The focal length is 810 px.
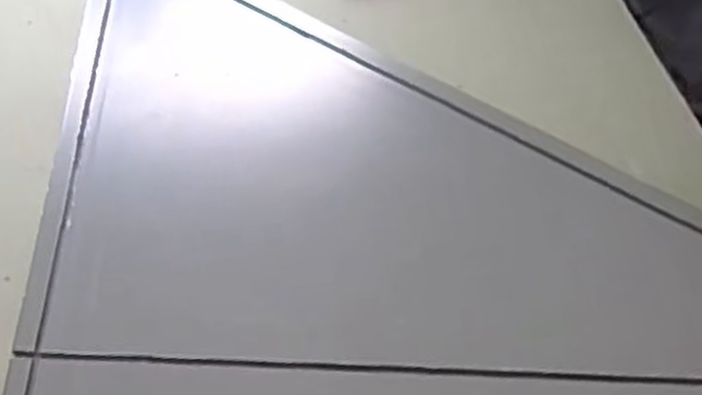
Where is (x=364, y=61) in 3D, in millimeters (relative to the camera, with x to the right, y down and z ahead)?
(10, -138, 827)

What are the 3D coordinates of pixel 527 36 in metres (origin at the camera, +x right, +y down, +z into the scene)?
(0.185, -0.173, 0.899)

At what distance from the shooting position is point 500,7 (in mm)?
910

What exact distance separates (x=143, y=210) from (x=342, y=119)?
21.0cm

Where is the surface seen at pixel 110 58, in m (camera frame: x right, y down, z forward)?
(-0.250, -0.144, 0.809)

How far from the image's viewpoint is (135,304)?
26.41 inches

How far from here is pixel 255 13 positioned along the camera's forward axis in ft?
2.80

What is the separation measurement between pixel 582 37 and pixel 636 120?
0.12 meters

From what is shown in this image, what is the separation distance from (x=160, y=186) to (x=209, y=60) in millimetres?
157

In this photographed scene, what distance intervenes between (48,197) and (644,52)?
625 millimetres

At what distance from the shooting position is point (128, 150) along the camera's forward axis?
0.75 m

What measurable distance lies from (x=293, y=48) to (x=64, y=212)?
288 mm

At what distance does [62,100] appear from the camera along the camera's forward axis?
30.59 inches

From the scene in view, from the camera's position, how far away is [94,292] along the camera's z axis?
0.67m

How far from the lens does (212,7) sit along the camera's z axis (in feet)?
2.80

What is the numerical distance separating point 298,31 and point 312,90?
83 millimetres

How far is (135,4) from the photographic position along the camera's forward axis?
0.85m

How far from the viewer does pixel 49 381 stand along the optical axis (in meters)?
0.63
